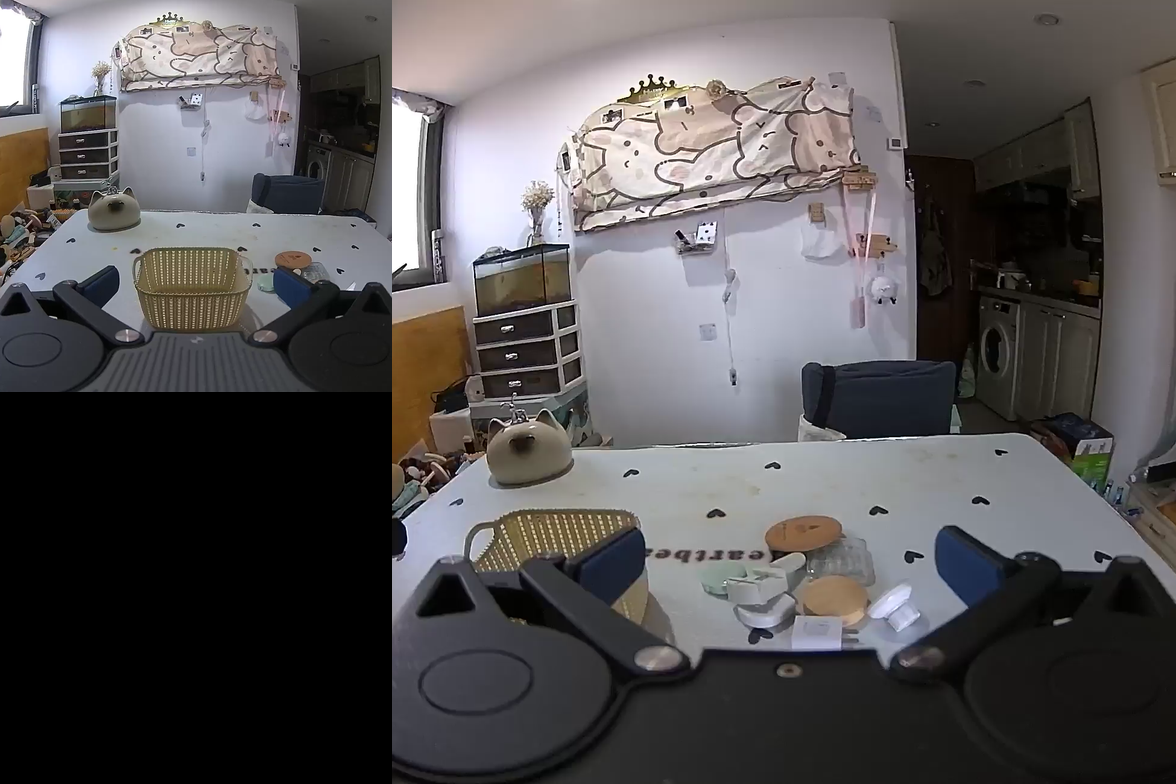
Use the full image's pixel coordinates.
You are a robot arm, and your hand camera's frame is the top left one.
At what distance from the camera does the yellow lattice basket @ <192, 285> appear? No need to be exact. 19 inches.
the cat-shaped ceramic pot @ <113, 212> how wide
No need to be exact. 4 inches.
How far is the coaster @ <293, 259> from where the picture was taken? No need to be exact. 22 inches.
